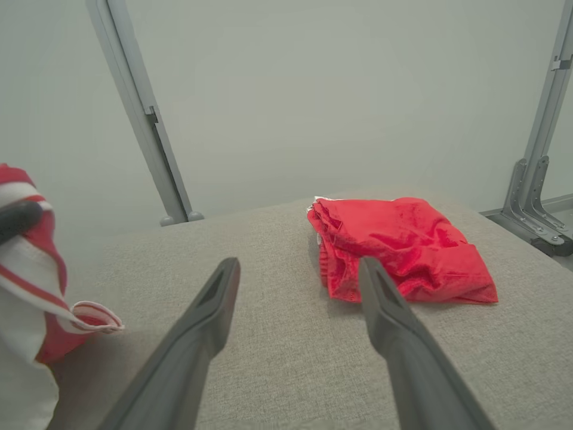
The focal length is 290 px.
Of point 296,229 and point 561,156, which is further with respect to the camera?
point 561,156

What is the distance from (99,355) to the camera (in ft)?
0.777

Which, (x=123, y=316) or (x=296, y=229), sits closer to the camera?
(x=123, y=316)

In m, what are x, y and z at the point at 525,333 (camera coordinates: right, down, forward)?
(0.183, 0.090, 0.210)

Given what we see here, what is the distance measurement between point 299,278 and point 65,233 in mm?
744

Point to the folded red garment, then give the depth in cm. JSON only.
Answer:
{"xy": [401, 250], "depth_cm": 24.7}

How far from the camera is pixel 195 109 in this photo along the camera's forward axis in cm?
68.2

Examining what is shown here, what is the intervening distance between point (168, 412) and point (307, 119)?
72.9 cm

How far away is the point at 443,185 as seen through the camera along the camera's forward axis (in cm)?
87.0

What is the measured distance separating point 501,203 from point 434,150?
0.349 m

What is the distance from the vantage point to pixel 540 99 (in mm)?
788

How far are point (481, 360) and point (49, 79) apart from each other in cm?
84.1

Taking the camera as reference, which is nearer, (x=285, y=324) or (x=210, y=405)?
(x=210, y=405)

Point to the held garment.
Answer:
(1, 281)

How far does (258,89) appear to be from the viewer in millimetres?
684

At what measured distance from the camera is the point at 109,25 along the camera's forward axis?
1.964ft

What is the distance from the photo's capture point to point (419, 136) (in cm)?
79.0

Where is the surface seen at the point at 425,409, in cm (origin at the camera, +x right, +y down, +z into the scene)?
(2.9, 4.0, 5.6)

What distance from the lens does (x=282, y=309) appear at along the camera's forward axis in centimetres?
26.2
